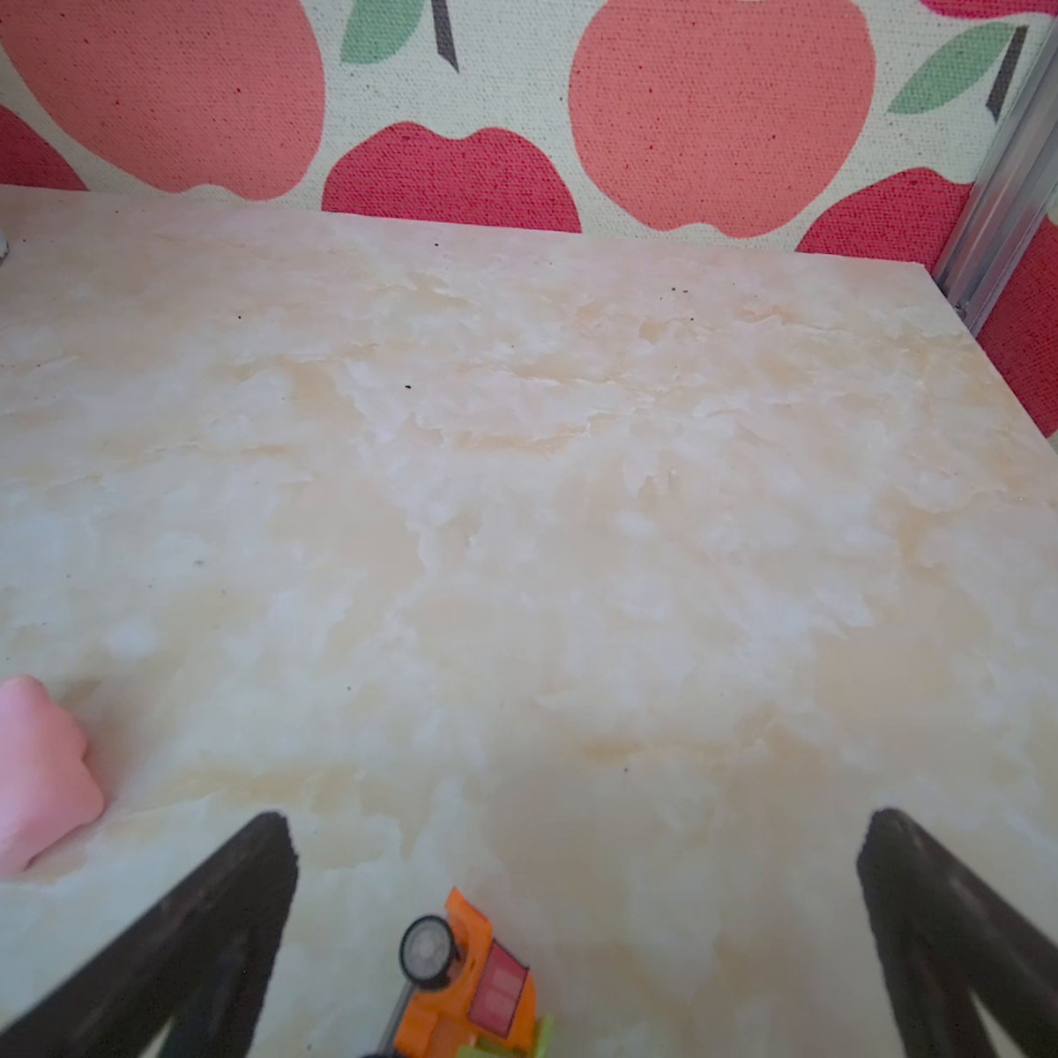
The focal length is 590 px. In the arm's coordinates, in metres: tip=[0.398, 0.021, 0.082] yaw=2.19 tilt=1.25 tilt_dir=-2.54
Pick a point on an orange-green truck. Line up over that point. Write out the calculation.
Orange-green truck: pixel (467, 984)
Where the gripper would land: (555, 948)
Error right in the picture ≈ -0.018 m
Error up in the picture ≈ -0.012 m
Picture right, in the arm's axes = (cos(yaw), sin(yaw)) = (cos(2.19), sin(2.19)) = (-0.580, 0.814)
Picture up, in the arm's axes = (-sin(yaw), cos(yaw)) = (-0.814, -0.580)
Move = error right × picture right + error up × picture up = -0.018 × (-0.580, 0.814) + (-0.012) × (-0.814, -0.580) = (0.020, -0.008) m
Goal = tip + move = (0.398, 0.021) + (0.020, -0.008) = (0.418, 0.013) m
Length of the move = √(0.020² + (-0.008)²) = 0.022 m
Lined up to begin with (within 0.02 m)? 0.022 ≥ 0.02, so no
